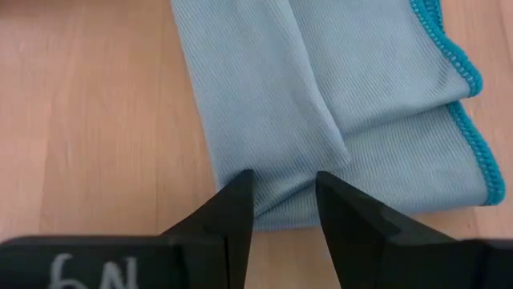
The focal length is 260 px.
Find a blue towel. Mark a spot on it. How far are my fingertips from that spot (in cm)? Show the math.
Where the fingertips would meet: at (281, 189), depth ≈ 10.9 cm
Blue towel: at (321, 105), depth ≈ 10.8 cm
Forward = object depth − fingertip depth = 10.8 − 10.9 = -0.1 cm
Right of the fingertips ≈ 1.7 cm
Down from the fingertips ≈ -3.5 cm
Distance = √(forward² + right² + down²) = √((-0.1)² + 1.7² + (-3.5)²) = 3.9 cm
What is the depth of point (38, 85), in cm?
10.9
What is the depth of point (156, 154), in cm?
10.7
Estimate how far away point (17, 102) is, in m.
0.107
